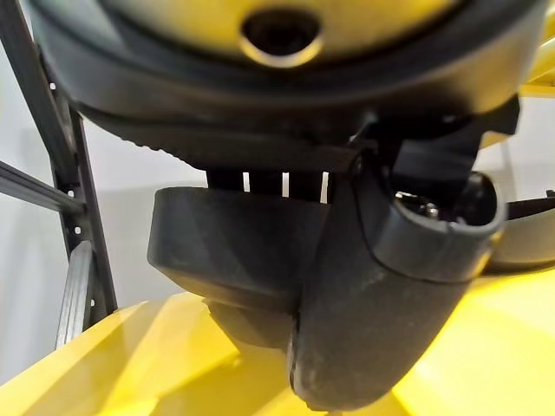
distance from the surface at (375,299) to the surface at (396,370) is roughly 2.9 cm
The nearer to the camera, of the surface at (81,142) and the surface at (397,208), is the surface at (397,208).
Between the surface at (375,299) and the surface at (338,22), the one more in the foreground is the surface at (338,22).
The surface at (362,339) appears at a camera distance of 7.6 cm.
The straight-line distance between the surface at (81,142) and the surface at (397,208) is 59.1 cm.
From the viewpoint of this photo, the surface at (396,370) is 7.9 cm away.
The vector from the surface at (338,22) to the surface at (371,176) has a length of 3.2 cm.
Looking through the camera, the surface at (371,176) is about 6.3 cm away.
